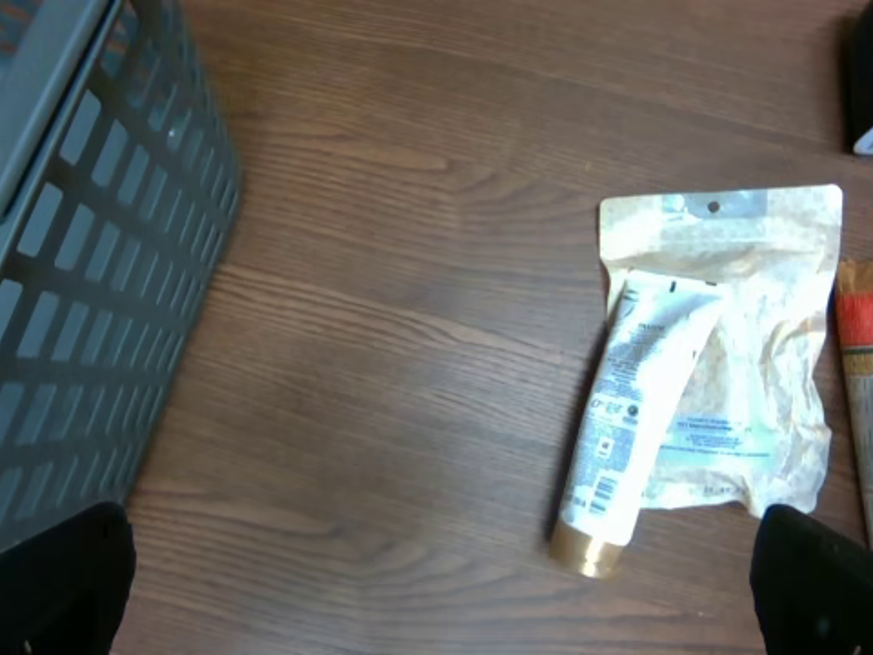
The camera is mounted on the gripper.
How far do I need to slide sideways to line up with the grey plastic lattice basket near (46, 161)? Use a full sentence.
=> For the fingers to line up with the grey plastic lattice basket near (46, 161), the hand should shift 5.0 in to the left.
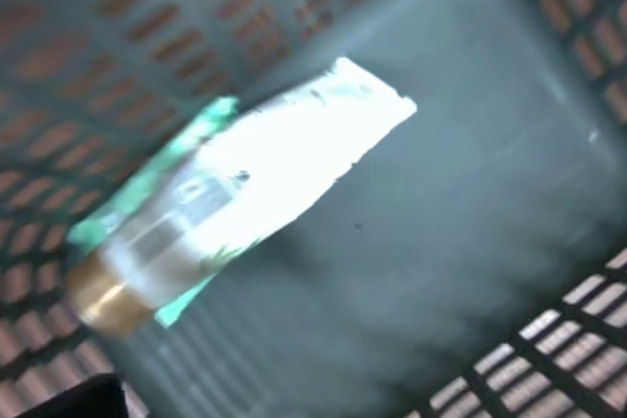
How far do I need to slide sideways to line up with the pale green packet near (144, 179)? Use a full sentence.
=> For the fingers to line up with the pale green packet near (144, 179), the hand should shift 5.5 in to the left.
